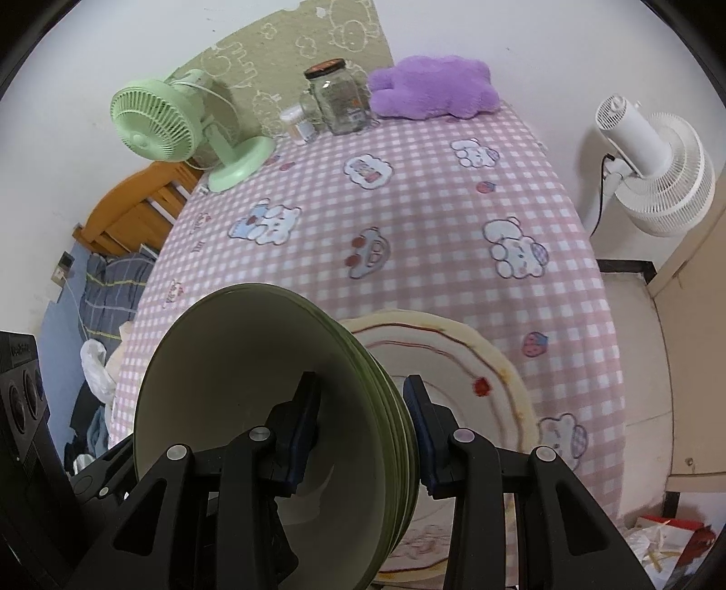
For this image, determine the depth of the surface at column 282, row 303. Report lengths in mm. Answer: Somewhere near 92 millimeters.
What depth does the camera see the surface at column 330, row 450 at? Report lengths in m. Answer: 0.114 meters.
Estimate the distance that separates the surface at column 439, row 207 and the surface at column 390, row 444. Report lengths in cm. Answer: Approximately 29.4 centimeters.
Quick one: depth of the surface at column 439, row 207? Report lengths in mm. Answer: 300 millimeters, roughly.
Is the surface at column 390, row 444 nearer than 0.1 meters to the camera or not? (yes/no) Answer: Yes
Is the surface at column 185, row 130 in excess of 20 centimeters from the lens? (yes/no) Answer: Yes
